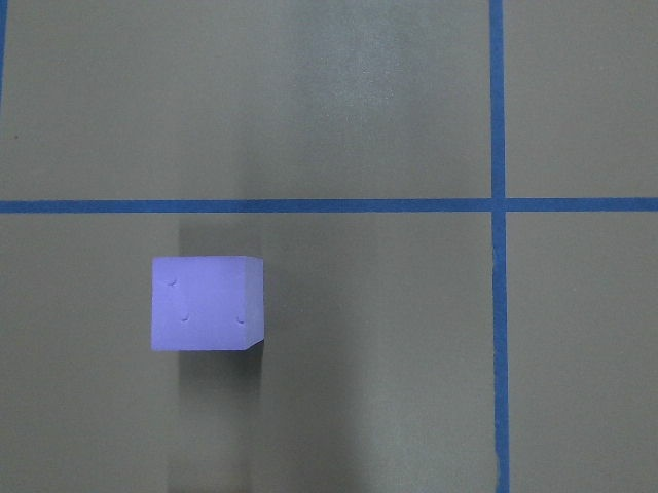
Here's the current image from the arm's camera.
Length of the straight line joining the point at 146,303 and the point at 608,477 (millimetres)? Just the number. 363
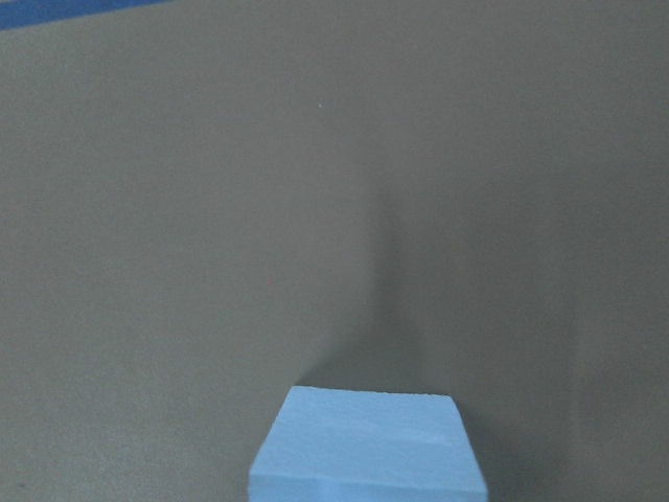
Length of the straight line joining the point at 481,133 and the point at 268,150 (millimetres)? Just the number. 76
